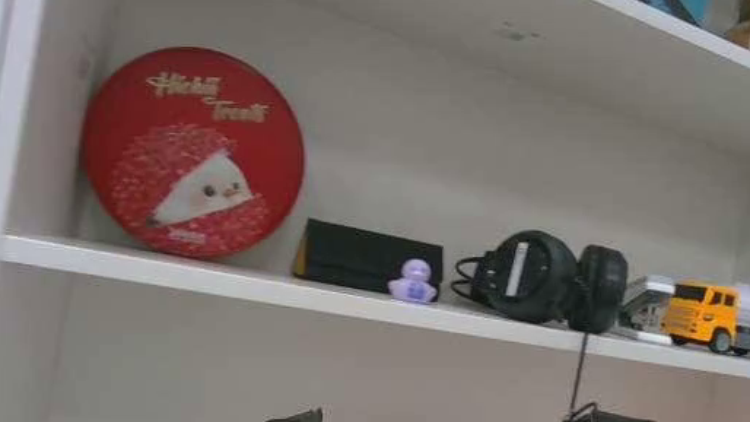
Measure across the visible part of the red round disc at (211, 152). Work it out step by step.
Actual span ≈ 21.4 cm
Opposite edges: (82, 152), (302, 152)
Span in pixels = 302 - 82 = 220 px
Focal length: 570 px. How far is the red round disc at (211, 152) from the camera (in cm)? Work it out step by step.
Distance = focal length × actual span / span in pixels = 570 × 21.4 / 220 = 55.4 cm
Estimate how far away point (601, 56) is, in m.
0.68
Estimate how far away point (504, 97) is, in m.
0.79
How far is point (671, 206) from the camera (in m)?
0.92
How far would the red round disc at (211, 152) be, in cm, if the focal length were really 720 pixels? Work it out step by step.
Distance = focal length × actual span / span in pixels = 720 × 21.4 / 220 = 70.0 cm
